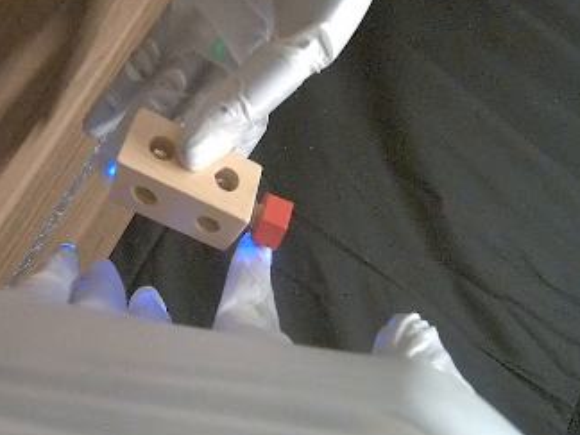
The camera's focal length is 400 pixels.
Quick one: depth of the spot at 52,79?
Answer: The depth is 9.6 inches.
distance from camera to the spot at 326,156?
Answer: Roughly 30.2 inches from the viewpoint.
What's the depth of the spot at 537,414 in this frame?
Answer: Roughly 30.3 inches.
